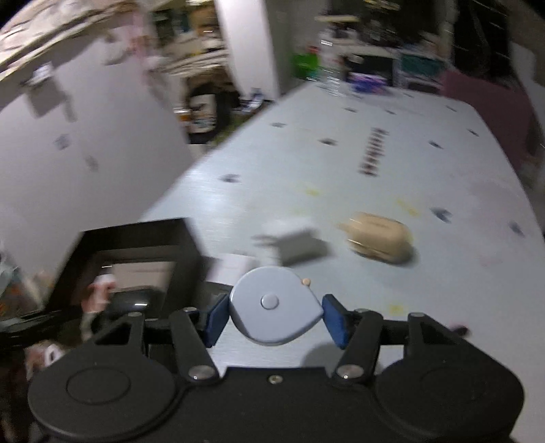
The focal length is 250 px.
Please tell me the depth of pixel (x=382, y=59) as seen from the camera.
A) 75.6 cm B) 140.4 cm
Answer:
B
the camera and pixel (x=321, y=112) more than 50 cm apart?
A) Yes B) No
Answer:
A
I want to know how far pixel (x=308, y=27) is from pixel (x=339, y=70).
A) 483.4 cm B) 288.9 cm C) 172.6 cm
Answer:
C
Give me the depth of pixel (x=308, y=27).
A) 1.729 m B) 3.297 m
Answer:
A
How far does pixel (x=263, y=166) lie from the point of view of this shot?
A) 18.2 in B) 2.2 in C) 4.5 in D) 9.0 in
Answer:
A
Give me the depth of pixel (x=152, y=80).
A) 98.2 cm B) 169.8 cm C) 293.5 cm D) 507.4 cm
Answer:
A
